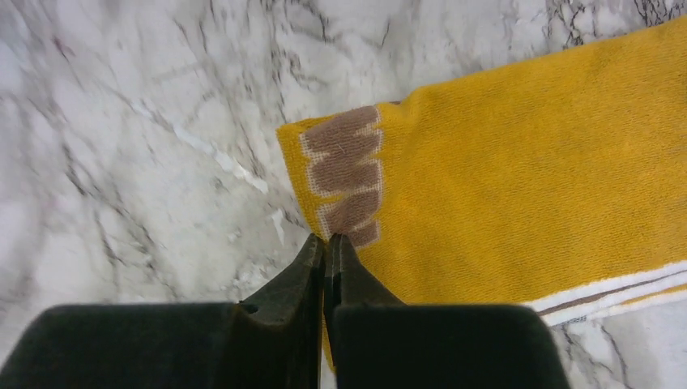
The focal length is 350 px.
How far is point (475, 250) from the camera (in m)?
0.177
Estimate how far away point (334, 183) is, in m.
0.140
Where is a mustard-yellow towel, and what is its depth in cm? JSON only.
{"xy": [499, 185], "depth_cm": 17.8}
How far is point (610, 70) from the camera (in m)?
0.176
